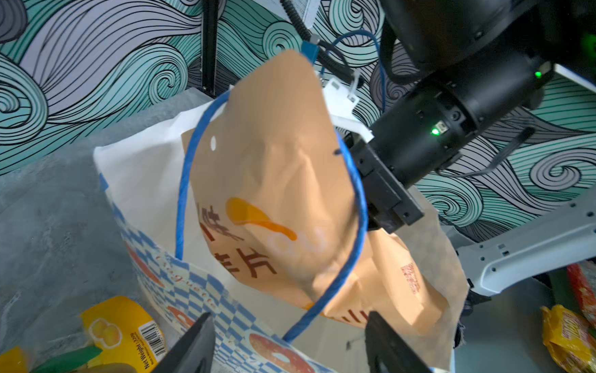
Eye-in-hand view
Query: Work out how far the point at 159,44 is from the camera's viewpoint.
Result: It's roughly 57.2 centimetres from the lens.
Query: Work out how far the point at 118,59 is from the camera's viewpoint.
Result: It's roughly 49.8 centimetres from the lens.
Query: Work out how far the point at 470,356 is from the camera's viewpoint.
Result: It's roughly 45.6 centimetres from the lens.
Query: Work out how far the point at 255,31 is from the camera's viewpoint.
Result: It's roughly 63.5 centimetres from the lens.
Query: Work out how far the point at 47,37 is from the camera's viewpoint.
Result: It's roughly 37.9 centimetres from the lens.
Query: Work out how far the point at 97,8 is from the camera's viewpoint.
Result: It's roughly 42.3 centimetres from the lens.
